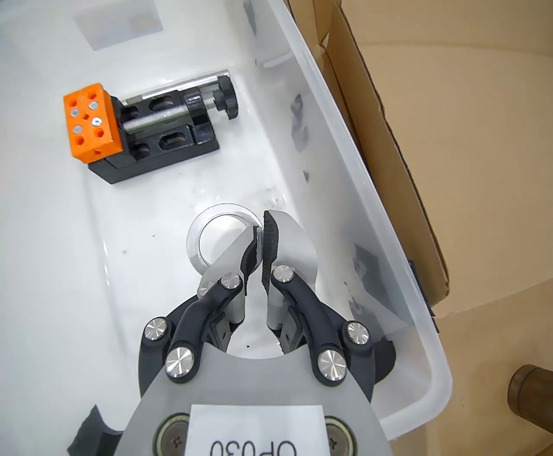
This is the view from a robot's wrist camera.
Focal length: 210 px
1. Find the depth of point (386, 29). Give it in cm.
15.5 cm
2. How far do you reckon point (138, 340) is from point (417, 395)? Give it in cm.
19.0 cm
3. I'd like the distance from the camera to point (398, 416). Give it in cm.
7.6 cm
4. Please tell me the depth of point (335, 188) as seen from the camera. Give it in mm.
116 mm
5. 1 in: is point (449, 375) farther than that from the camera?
yes
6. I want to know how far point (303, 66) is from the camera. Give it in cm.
10.6 cm
